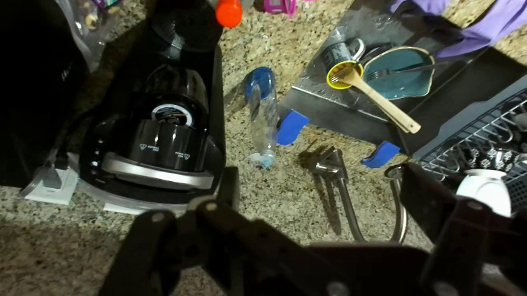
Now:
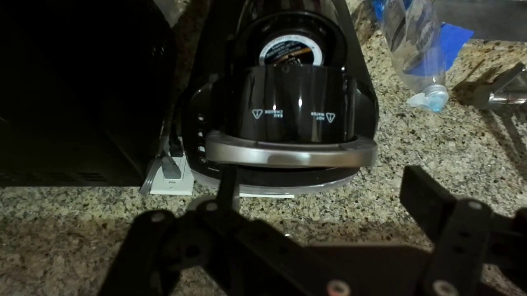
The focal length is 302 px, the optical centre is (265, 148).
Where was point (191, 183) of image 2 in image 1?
[70, 194]
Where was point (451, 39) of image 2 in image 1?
[296, 121]
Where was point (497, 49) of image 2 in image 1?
[324, 134]
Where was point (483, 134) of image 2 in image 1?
[311, 190]
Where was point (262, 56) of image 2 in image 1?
[154, 112]
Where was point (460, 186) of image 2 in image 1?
[289, 224]
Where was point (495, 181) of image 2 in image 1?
[312, 223]
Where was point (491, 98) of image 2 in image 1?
[317, 166]
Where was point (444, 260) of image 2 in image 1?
on the gripper
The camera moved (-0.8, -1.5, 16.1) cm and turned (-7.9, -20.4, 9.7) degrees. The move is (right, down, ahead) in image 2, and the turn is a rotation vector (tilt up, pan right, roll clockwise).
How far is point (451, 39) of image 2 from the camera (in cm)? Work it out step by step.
Match in image 1: (296, 121)
Lens distortion: small
With the camera's turn undone = (296, 121) rotated by (7.9, 20.4, -9.7) degrees = (406, 57)
Parallax in x = 406 - 451 = -45 px
Pixels from centre = 406 - 265 = 141 px
Depth = (focal length × move right - pixels from centre × move ahead) / parallax = (302 × (-0.8) - 141 × 16.1) / (-45) = (-241.6 - 2270.1) / (-45) = -2511.7 / (-45) = 55.8 cm
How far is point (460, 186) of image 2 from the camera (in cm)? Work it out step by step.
Match in image 1: (289, 224)
Lens distortion: small
With the camera's turn undone = (289, 224) rotated by (7.9, 20.4, -9.7) degrees = (413, 171)
Parallax in x = 413 - 460 = -47 px
Pixels from centre = 413 - 265 = 148 px
Depth = (focal length × move right - pixels from centre × move ahead) / parallax = (302 × (-0.8) - 148 × 16.1) / (-47) = (-241.6 - 2382.8) / (-47) = -2624.4 / (-47) = 55.8 cm
